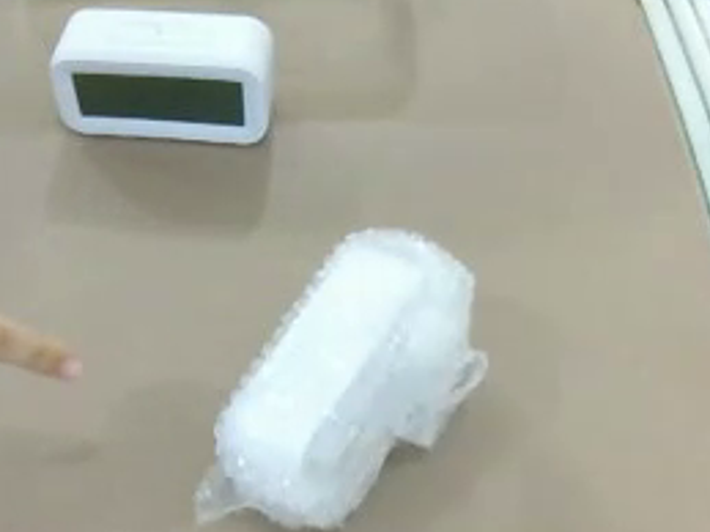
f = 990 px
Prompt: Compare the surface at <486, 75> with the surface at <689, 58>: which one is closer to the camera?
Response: The surface at <486, 75>.

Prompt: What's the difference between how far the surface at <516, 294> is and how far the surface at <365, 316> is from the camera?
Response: 11.2 cm.

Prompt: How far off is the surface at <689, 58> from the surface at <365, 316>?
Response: 58.5 cm.

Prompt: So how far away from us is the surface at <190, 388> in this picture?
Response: 54.8 cm.

